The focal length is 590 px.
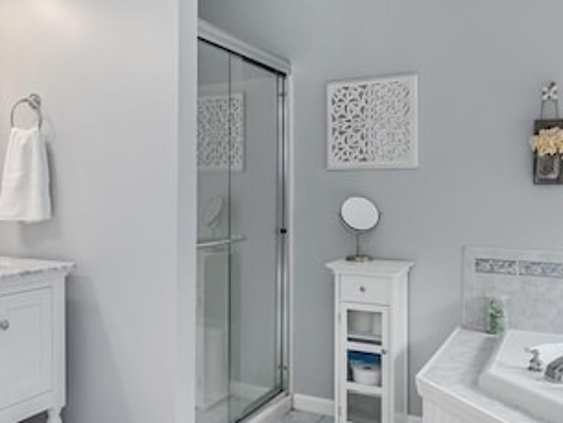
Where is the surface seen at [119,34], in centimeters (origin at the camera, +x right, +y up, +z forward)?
(-63, 69, 220)

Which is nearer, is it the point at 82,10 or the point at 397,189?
the point at 82,10

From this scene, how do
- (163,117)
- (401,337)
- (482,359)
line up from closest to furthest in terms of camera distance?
(163,117)
(482,359)
(401,337)

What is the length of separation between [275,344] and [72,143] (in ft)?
5.58

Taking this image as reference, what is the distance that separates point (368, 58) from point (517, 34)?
69 centimetres

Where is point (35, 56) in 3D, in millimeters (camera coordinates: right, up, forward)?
(-1042, 661, 2370)

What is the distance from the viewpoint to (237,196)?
9.77ft

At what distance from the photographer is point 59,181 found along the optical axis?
233cm

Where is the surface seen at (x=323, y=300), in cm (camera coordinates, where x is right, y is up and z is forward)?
(21, -49, 339)

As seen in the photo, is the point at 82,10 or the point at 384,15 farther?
the point at 384,15

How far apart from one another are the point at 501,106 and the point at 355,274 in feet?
3.44

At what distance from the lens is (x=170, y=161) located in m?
2.13

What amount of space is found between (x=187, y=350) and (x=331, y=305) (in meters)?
1.30

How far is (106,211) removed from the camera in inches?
88.6

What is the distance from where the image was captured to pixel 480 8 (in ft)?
9.97

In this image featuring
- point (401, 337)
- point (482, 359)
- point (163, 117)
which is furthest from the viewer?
point (401, 337)

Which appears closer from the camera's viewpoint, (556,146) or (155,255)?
(155,255)

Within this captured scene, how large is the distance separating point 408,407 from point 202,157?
1.69m

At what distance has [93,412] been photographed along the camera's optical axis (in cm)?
229

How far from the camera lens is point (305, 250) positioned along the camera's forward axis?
3411mm

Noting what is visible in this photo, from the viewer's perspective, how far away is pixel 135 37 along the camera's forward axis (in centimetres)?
218

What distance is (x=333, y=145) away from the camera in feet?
10.9

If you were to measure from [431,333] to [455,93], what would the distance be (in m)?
1.20
